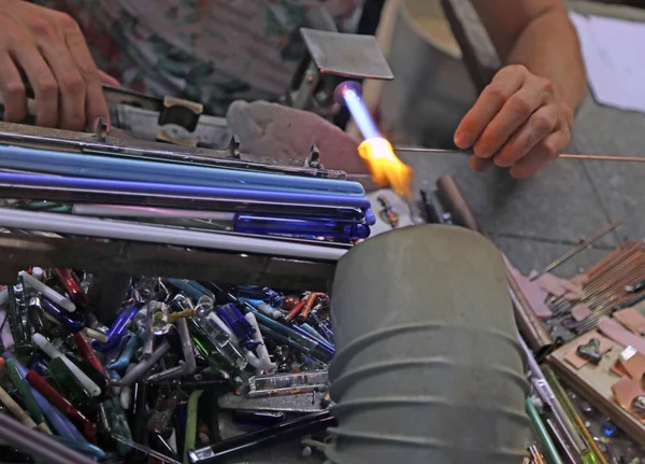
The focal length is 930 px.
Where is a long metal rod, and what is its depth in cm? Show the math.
Location: (577, 249)
Endpoints: (531, 280), (621, 221)
Span in pixels = √((621 − 531)² + (280 − 221)²) = 108 px
Physical span ≈ 9.0 cm
Distance = focal length × physical span ÷ span in pixels = 930 × 9.0 ÷ 108 = 77.5 cm
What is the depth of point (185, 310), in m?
0.47
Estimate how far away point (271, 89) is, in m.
0.69
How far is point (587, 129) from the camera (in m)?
0.95
